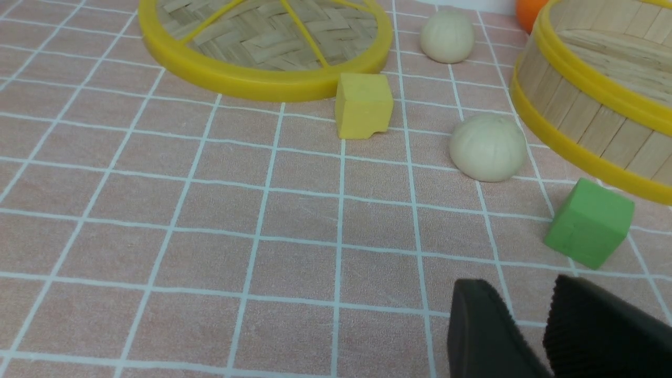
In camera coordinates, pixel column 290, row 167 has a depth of 324 millimetres.
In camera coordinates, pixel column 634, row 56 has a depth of 456 millimetres.
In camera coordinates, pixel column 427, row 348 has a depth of 243 millimetres.
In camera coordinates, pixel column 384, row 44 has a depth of 421 millimetres.
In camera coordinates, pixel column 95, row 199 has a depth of 280 millimetres.
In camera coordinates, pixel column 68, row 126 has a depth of 320 millimetres.
